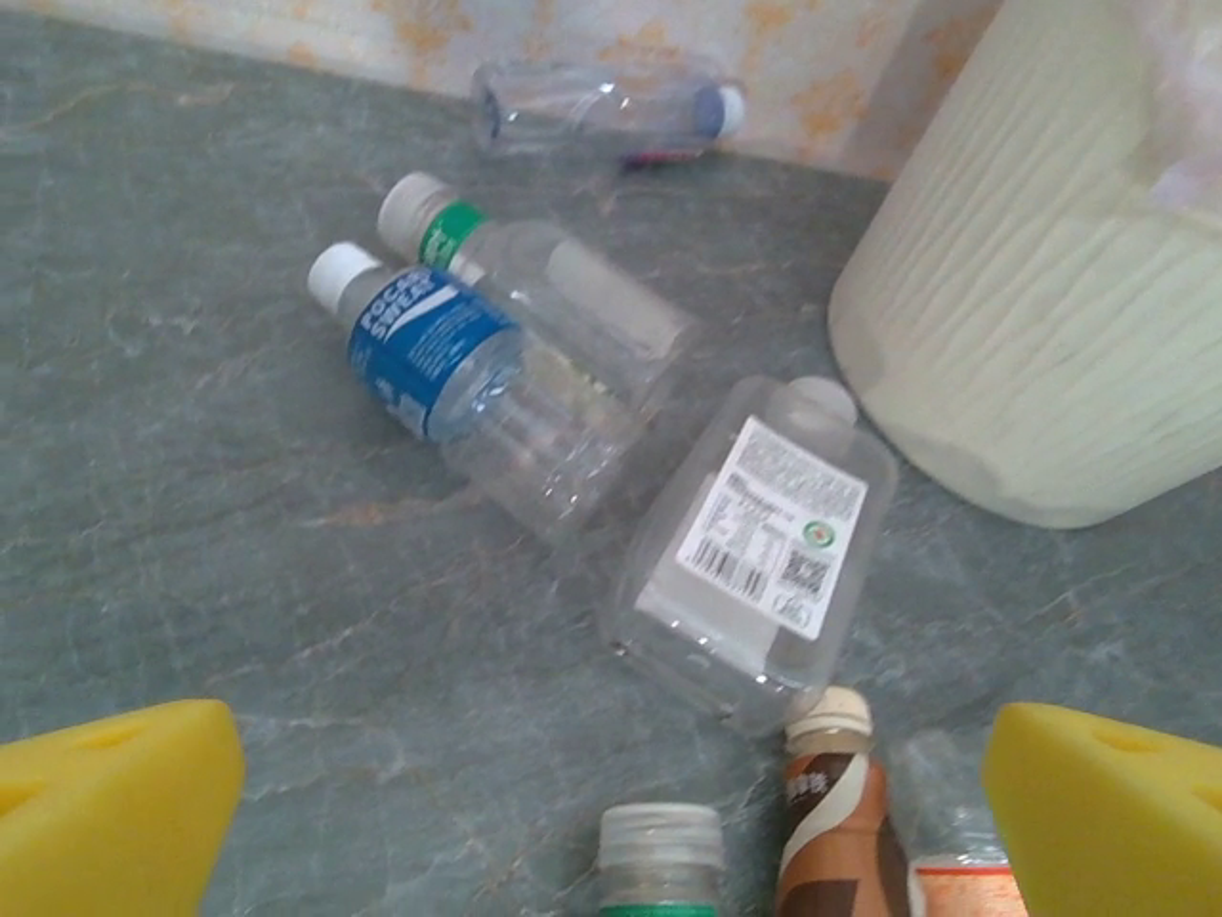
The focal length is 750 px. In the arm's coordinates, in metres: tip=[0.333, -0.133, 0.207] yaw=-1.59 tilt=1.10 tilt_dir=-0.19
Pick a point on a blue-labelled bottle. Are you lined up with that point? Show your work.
Blue-labelled bottle: at (464, 377)
Going straight down, the gripper lands at: (434, 894)
Error right in the picture ≈ -0.016 m (measured in the arm's xy plane; from this camera angle, the point appears right of the landing spot)
Error up in the picture ≈ 0.170 m
Picture right, in the arm's axes = (cos(yaw), sin(yaw)) = (cos(-1.59), sin(-1.59)) = (-0.019, -1.000)
Picture up, in the arm's axes = (-sin(yaw), cos(yaw)) = (1.000, -0.019)
Move = error right × picture right + error up × picture up = -0.016 × (-0.019, -1.000) + 0.170 × (1.000, -0.019) = (0.170, 0.013) m
Goal = tip + move = (0.333, -0.133) + (0.170, 0.013) = (0.503, -0.120) m
Distance to move = √(0.170² + 0.013²) = 0.170 m
Lined up (within 0.02 m)? 0.170 ≥ 0.02, so no
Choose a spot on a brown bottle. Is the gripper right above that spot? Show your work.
Brown bottle: at (842, 860)
Going straight down, the gripper lands at: (434, 894)
Error right in the picture ≈ 0.126 m
Error up in the picture ≈ 0.009 m
Picture right, in the arm's axes = (cos(yaw), sin(yaw)) = (cos(-1.59), sin(-1.59)) = (-0.019, -1.000)
Picture up, in the arm's axes = (-sin(yaw), cos(yaw)) = (1.000, -0.019)
Move = error right × picture right + error up × picture up = 0.126 × (-0.019, -1.000) + 0.009 × (1.000, -0.019) = (0.007, -0.126) m
Goal = tip + move = (0.333, -0.133) + (0.007, -0.126) = (0.340, -0.259) m
Distance to move = √(0.007² + (-0.126)²) = 0.126 m
Lined up (within 0.02 m)? 0.126 ≥ 0.02, so no
